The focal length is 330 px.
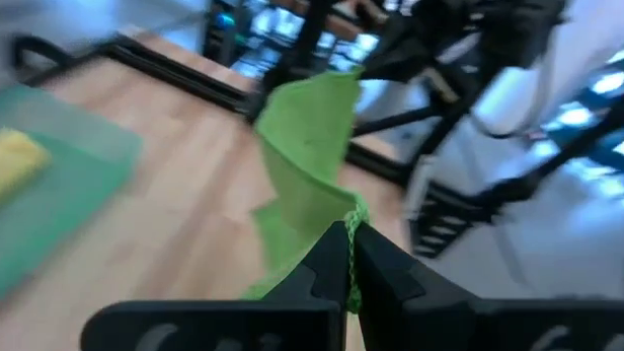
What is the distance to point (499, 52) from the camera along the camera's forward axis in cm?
37.5

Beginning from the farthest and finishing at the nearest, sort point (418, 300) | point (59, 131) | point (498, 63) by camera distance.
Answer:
point (59, 131) > point (498, 63) > point (418, 300)

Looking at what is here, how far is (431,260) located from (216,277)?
0.627 meters

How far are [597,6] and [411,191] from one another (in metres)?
3.302

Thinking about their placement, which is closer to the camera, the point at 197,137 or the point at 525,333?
the point at 525,333

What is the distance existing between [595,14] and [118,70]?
3679 millimetres

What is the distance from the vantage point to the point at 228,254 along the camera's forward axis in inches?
18.97

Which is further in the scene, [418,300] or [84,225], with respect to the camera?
[84,225]

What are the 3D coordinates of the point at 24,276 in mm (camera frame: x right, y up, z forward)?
(-312, -110, 356)

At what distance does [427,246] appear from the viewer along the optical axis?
2.774ft

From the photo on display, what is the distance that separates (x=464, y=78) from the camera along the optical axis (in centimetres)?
36.6

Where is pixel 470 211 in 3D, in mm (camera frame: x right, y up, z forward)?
(374, -85, 766)

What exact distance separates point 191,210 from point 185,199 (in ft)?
0.077

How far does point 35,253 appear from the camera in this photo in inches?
14.82

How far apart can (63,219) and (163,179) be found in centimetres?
14.8

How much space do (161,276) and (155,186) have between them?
0.159 m

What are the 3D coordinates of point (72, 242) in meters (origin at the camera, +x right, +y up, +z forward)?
(-0.294, -0.083, 0.401)

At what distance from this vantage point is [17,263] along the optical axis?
36.2cm

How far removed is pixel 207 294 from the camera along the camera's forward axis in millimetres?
425

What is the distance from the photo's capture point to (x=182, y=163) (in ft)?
1.887

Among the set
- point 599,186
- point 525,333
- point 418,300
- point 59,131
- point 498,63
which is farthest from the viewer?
point 599,186

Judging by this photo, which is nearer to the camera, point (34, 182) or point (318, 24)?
point (34, 182)

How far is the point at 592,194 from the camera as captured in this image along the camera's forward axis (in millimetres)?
3526
